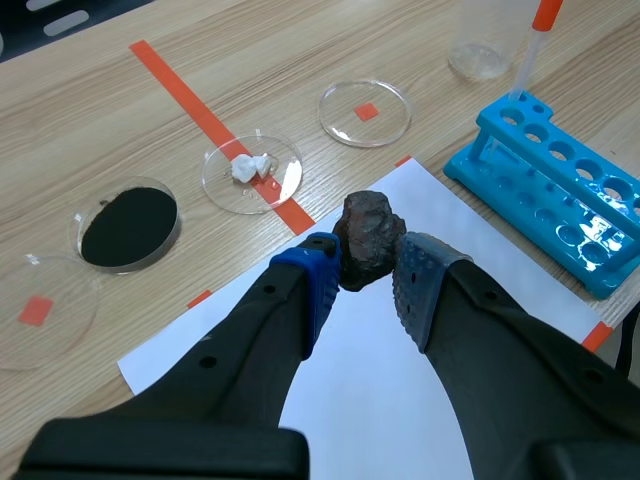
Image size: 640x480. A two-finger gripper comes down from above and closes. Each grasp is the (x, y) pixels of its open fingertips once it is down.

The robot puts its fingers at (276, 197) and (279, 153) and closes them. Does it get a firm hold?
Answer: No

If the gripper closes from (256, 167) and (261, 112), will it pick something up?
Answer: No

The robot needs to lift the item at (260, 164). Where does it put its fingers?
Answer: [[250, 192], [251, 154]]

